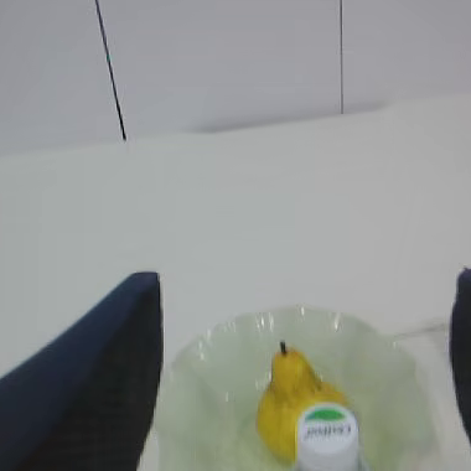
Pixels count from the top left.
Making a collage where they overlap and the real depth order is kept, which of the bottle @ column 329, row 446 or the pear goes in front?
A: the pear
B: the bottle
B
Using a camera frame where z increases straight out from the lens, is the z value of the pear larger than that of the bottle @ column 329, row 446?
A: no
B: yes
B
